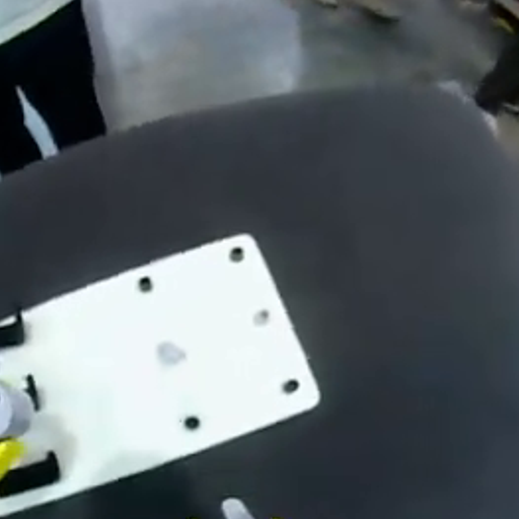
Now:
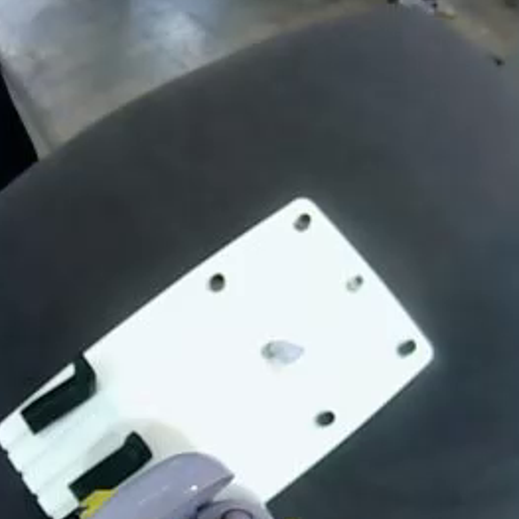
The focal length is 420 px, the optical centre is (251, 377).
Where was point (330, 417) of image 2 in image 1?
[195, 423]
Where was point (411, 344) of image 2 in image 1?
[294, 384]
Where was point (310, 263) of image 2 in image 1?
[230, 290]
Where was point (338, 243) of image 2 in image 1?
[262, 281]
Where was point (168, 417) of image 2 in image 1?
[72, 380]
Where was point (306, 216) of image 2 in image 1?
[240, 250]
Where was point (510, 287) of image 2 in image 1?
[429, 364]
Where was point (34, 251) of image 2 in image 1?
[28, 221]
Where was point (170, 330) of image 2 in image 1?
[97, 312]
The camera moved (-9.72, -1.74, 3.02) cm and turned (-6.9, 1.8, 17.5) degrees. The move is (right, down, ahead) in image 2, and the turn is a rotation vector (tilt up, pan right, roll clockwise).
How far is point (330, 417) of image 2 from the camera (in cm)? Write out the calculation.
Same point in image 1: (195, 423)
Lens distortion: small
Without the rotation = (195, 423) rotated by (6.9, -1.8, -17.5) degrees = (191, 390)
Shift in x = 191 - 330 = -139 px
Pixels from centre = 191 - 251 = -60 px
Depth = (focal length * move right - pixels from centre * move ahead) / shift = (420 * (-9.72) - (-60) * 3.02) / (-139) = (-4082.4 - (-181.2)) / (-139) = -3901.2 / (-139) = 28.1 cm
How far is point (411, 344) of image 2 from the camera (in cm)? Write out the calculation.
Same point in image 1: (294, 384)
Lens distortion: too large to triangulate
Depth by eye ~ 28.8 cm
